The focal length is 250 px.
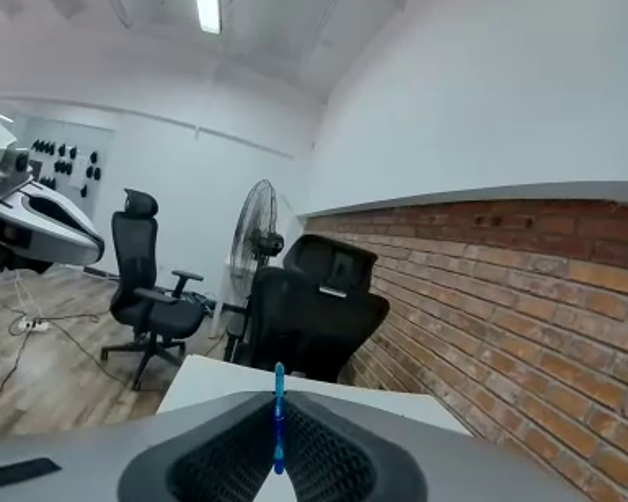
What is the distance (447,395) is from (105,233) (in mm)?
3411

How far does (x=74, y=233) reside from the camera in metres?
0.154

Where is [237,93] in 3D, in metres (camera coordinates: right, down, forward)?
(-0.884, -1.962, 2.720)

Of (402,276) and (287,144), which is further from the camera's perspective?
(287,144)

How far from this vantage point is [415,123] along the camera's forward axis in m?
1.112

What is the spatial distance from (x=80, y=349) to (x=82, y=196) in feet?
6.744

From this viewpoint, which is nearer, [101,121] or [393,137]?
[393,137]

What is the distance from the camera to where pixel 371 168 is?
1.434 meters

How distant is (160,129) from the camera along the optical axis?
2480mm

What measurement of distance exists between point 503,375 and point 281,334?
0.753m

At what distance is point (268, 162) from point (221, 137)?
63.9 centimetres

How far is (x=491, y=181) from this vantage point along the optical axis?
665 mm

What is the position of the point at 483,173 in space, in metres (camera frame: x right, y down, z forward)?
(0.526, -0.245, 0.698)

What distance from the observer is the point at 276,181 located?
2.919 metres

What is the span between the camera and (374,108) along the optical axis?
1600 millimetres

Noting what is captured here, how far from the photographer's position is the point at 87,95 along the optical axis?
6.892 feet

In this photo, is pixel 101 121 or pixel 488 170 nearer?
pixel 488 170
